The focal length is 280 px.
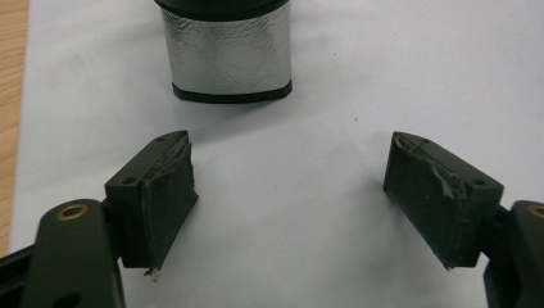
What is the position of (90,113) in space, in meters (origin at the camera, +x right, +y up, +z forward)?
(-0.077, 0.017, 0.117)

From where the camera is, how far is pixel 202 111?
119mm

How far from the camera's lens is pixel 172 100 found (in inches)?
4.77

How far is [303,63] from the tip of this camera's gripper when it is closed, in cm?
4.9

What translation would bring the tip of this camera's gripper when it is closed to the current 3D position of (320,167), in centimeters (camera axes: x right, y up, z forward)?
(0.9, -0.3, -0.3)

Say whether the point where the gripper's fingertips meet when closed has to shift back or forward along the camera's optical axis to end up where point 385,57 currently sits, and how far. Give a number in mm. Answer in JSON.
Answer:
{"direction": "forward", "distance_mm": 23}

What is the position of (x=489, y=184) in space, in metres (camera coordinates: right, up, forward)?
(0.050, -0.007, 0.063)

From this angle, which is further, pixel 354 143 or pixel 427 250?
pixel 354 143

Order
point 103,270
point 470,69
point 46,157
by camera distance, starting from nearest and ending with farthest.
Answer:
1. point 103,270
2. point 46,157
3. point 470,69

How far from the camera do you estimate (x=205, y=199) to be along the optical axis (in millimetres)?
102

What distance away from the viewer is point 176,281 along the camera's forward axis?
0.295 ft

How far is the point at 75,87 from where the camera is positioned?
0.404 feet

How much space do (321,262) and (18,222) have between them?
107mm

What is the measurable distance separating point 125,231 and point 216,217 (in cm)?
3.7

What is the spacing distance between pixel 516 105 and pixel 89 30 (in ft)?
0.673

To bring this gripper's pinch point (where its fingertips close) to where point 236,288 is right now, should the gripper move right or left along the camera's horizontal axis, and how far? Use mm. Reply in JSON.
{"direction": "left", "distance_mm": 21}

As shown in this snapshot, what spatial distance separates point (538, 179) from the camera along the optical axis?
4.25 inches

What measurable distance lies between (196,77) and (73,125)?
0.182ft

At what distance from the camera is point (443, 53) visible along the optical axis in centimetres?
13.6

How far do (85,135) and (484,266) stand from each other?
0.150 m

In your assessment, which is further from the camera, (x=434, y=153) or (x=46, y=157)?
(x=46, y=157)

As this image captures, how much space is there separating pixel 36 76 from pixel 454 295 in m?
0.189

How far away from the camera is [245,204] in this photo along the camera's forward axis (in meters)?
0.102

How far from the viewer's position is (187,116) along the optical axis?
0.388 feet

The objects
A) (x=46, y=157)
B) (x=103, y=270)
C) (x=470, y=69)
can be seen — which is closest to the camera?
(x=103, y=270)

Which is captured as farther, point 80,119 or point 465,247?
point 80,119

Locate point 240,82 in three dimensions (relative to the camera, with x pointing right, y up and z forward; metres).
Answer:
(-0.013, 0.029, 0.112)
